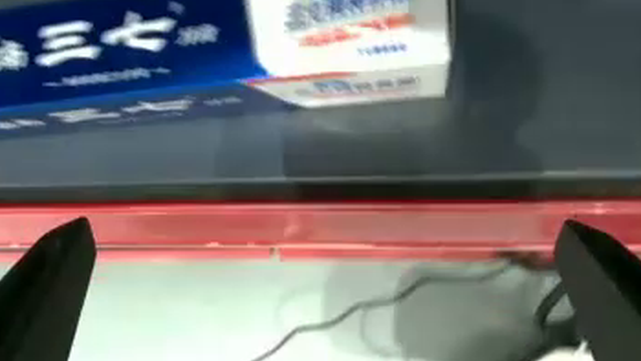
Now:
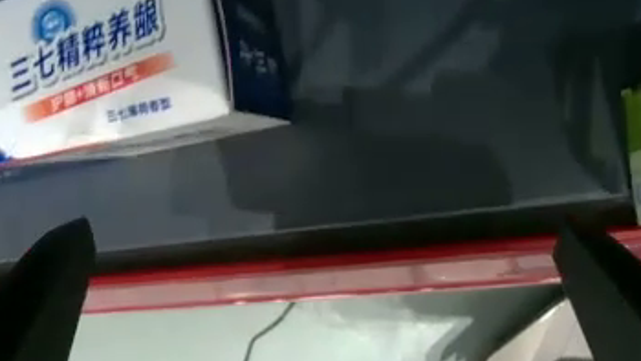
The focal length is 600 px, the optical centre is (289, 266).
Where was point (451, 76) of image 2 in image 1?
[569, 74]
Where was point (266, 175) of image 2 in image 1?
[417, 132]
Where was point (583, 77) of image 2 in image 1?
out of view
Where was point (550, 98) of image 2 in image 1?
out of view
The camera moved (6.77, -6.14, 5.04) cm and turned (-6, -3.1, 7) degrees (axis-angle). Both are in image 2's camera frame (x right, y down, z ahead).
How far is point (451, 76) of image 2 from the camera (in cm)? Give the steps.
Match in image 1: (569, 74)
Lens distortion: small
Corrected for the turn = (569, 74) rotated by (6, 3.1, -7) degrees = (591, -42)
Disparity in x = 591 - 451 = 140 px
Pixels from centre = 591 - 289 = 302 px
Depth = (focal length * move right - pixels from centre * move ahead) / disparity = (600 * 6.77 - 302 * 5.04) / 140 = (4062 - 1522.08) / 140 = 2539.92 / 140 = 18.1 cm
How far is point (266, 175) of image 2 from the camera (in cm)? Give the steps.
Match in image 1: (417, 132)
Lens distortion: small
Corrected for the turn = (417, 132) rotated by (6, 3.1, -7) degrees = (434, 45)
Disparity in x = 434 - 266 = 168 px
Pixels from centre = 434 - 289 = 145 px
Depth = (focal length * move right - pixels from centre * move ahead) / disparity = (600 * 6.77 - 145 * 5.04) / 168 = (4062 - 730.8) / 168 = 3331.2 / 168 = 19.8 cm
